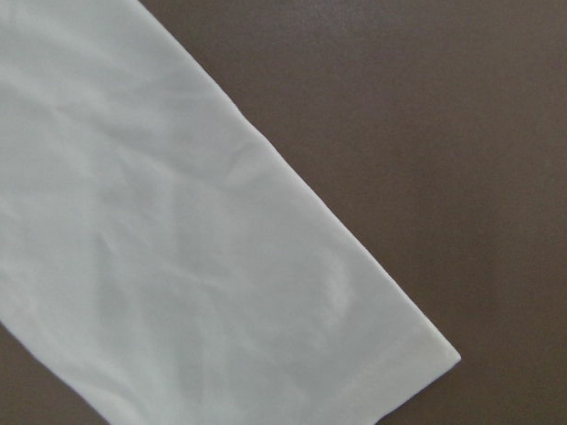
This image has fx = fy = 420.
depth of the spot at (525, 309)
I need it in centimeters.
About 16.8 cm.
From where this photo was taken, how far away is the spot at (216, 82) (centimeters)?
About 17.3 cm.
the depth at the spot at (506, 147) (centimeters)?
About 17.0 cm.
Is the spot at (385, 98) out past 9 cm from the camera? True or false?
True.
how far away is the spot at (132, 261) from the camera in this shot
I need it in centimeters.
About 17.2 cm.
